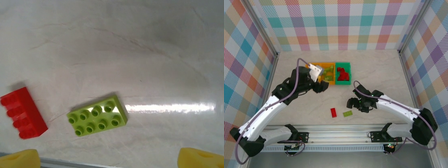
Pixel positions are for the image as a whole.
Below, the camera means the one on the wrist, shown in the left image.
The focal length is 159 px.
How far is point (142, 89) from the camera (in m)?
0.151
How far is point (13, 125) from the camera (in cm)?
20.5
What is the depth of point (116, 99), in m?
0.161
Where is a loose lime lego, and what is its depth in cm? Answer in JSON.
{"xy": [97, 115], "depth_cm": 16.2}
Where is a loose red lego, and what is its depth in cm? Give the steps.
Position in the image: (22, 113)
Endpoints: (12, 92), (35, 136)
Apparent span = √((35 - 12)² + (136 - 92)²) = 50 px
Physical span ≈ 6.3 cm
Depth = focal length × physical span / apparent span = 159 × 6.3 / 50 = 20.0 cm
